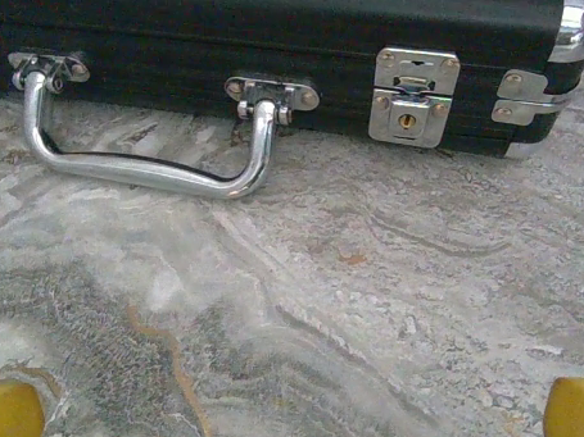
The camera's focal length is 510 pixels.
What's the extra depth of the spot at (x=238, y=199) beyond the spot at (x=542, y=107)? Reply in plain English. Answer: Measured from the camera, the spot at (x=238, y=199) sits behind the spot at (x=542, y=107) by 2.6 centimetres.
what depth is the spot at (x=485, y=122) at
Reply in plain English. Answer: The spot at (x=485, y=122) has a depth from the camera of 17.8 centimetres.
How much distance separates the camera from the spot at (x=275, y=294)? Reply in plain English. Answer: The z-distance from the camera to the spot at (x=275, y=294) is 17.0 centimetres.
